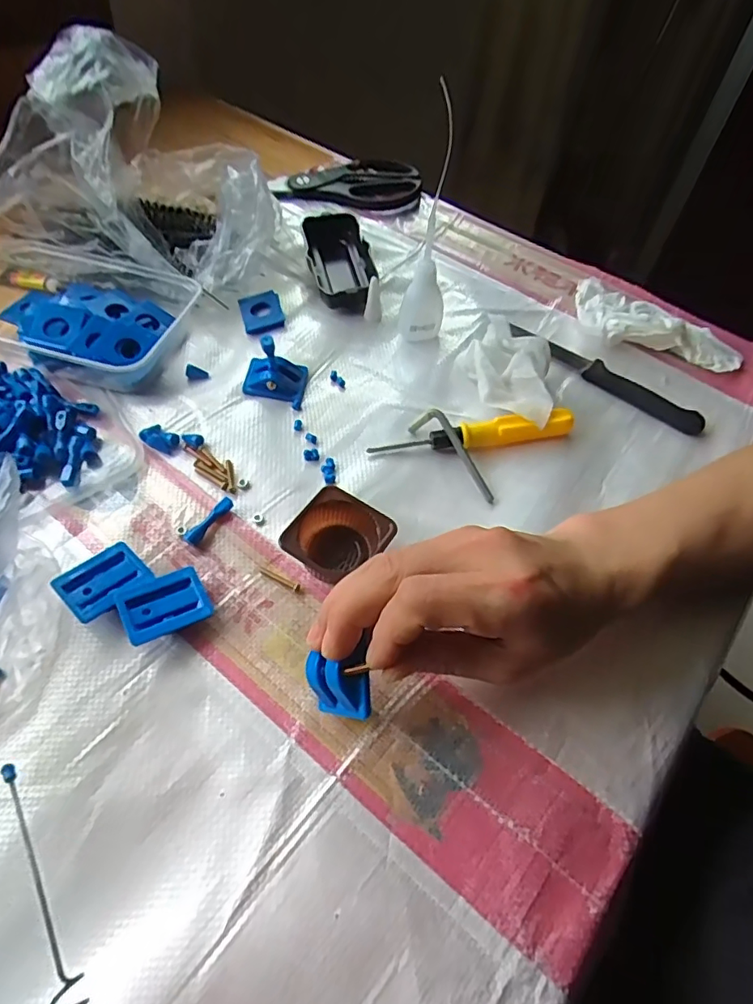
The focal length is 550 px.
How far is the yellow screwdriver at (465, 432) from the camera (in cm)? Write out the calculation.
Edges: (366, 451), (573, 421)
Real size across the view ≈ 14.7 cm
Size in pixels = √((573 − 366)² + (451 − 421)²) = 209 px
Depth = focal length × real size ÷ size in pixels = 550 × 14.7 ÷ 209 = 38.7 cm
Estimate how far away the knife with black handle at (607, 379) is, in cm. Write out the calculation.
Edges: (509, 327), (704, 430)
Real size across the view ≈ 17.2 cm
Size in pixels = √((704 − 509)² + (430 − 327)²) = 221 px
Depth = focal length × real size ÷ size in pixels = 550 × 17.2 ÷ 221 = 42.8 cm
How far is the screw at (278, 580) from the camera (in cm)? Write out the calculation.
Edges: (259, 569), (301, 590)
Real size across the view ≈ 2.8 cm
Size in pixels = √((301 − 259)² + (590 − 569)²) = 47 px
Depth = focal length × real size ÷ size in pixels = 550 × 2.8 ÷ 47 = 32.8 cm
